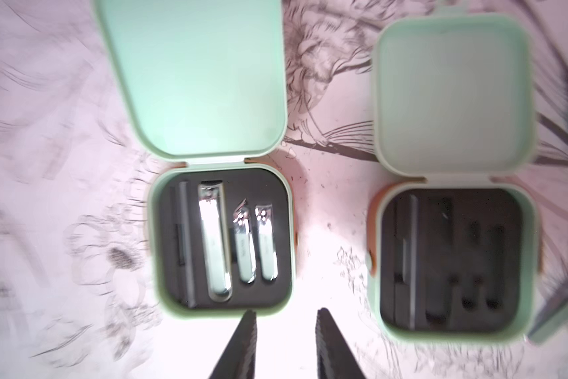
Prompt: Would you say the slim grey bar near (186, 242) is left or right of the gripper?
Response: left

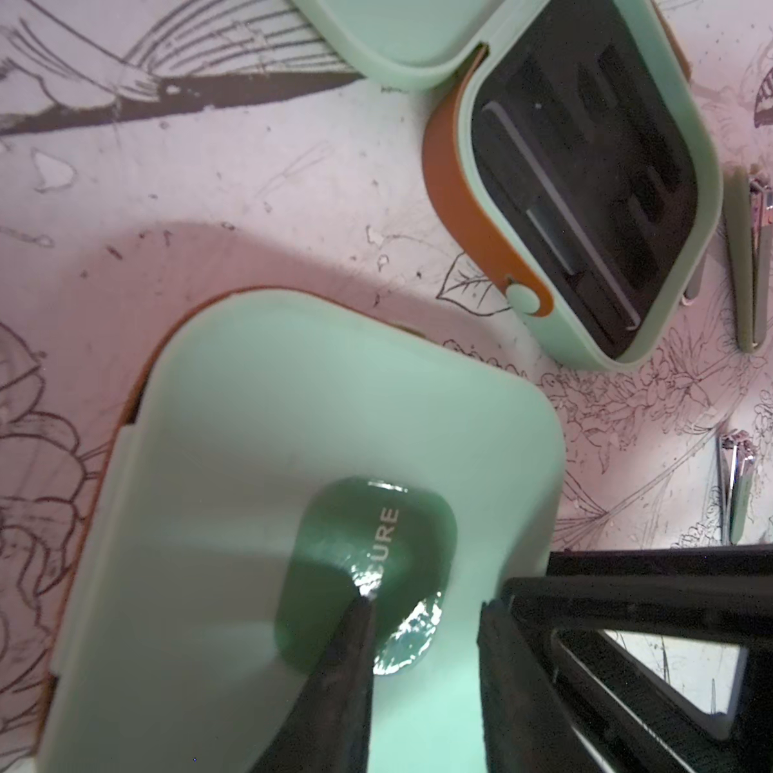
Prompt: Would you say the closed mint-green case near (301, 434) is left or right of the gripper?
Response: left

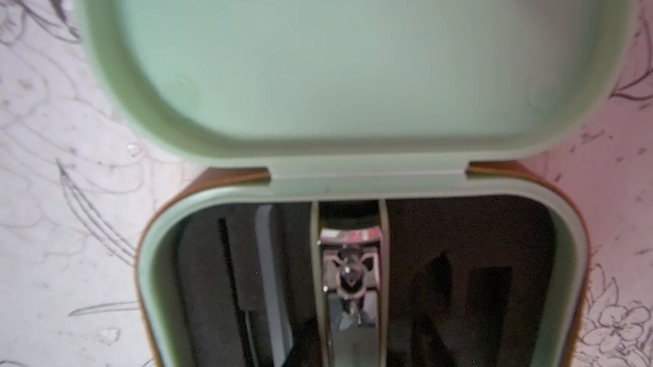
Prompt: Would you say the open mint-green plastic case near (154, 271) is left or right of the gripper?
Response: left

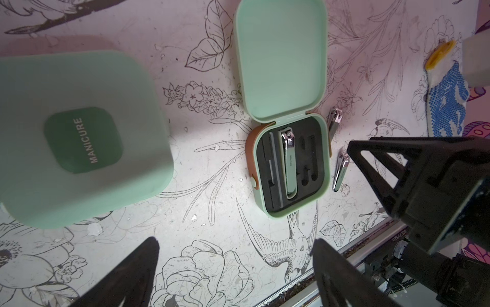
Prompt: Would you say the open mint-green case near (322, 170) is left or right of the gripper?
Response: right

